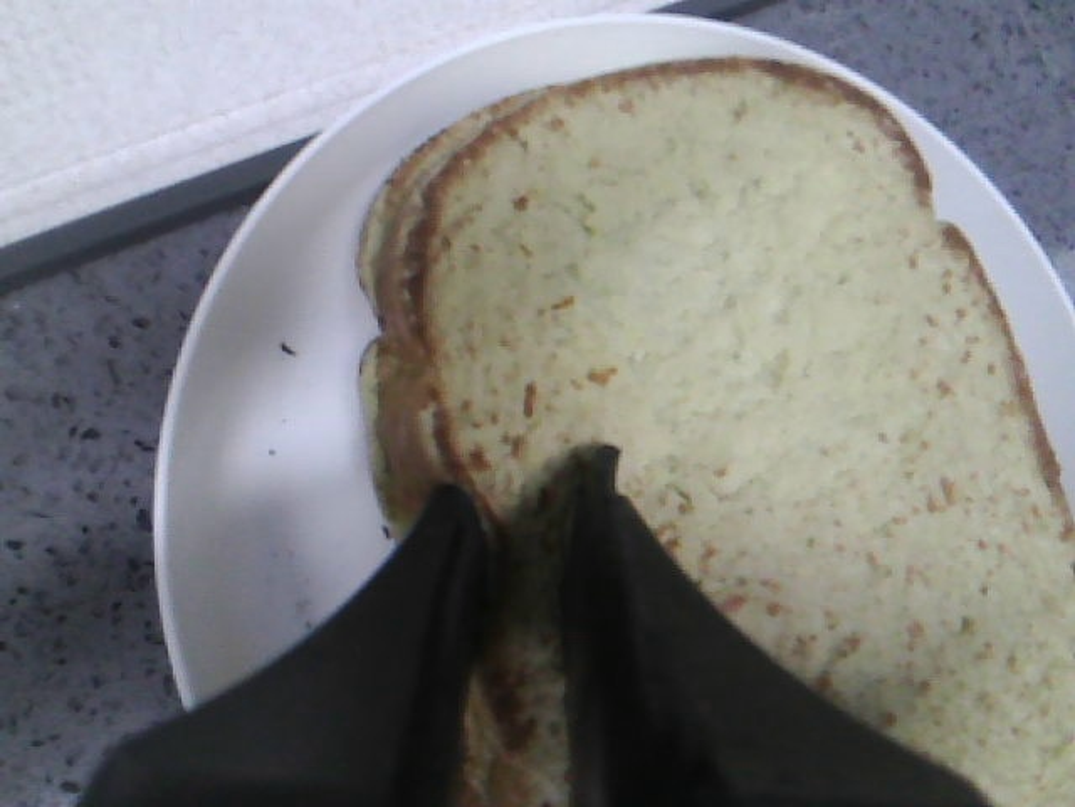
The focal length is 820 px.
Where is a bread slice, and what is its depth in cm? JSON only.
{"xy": [689, 264], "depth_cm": 13.0}
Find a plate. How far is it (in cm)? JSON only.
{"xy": [266, 520], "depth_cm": 14.1}
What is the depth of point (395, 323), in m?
0.12
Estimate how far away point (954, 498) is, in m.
0.13
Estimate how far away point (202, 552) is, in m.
0.13
